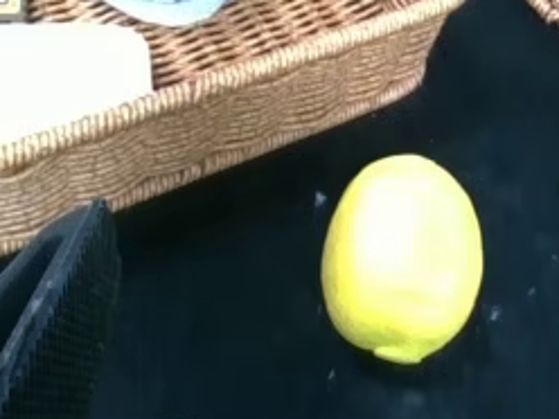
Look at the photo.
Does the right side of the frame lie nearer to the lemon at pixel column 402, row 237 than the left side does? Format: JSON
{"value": "yes"}

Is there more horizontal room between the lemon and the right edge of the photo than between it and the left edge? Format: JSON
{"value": "no"}

